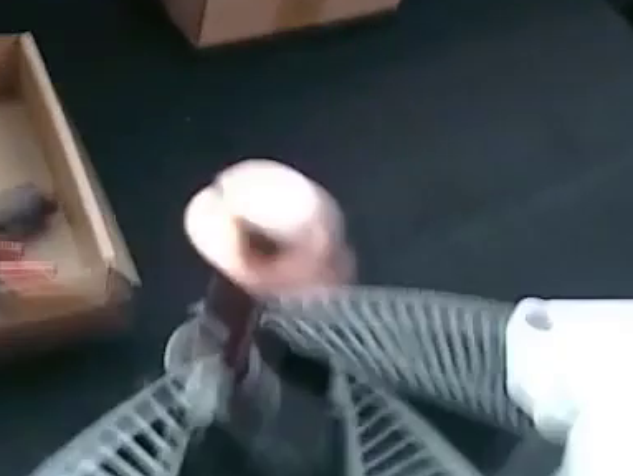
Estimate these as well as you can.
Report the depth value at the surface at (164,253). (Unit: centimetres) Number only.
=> 41.6
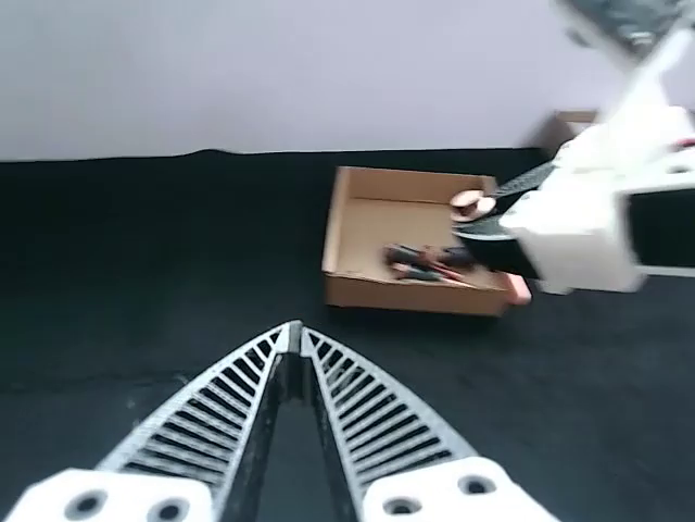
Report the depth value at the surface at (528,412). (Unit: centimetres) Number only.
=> 36.7
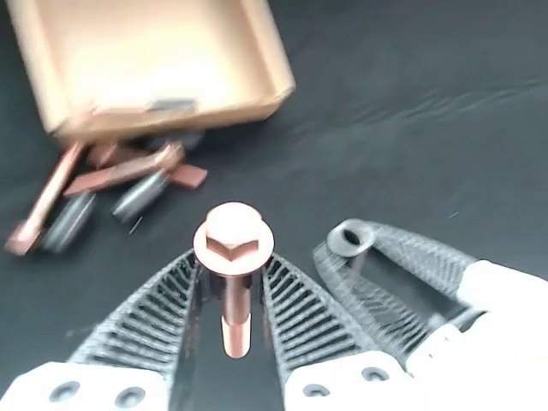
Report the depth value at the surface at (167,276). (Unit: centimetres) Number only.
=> 11.0
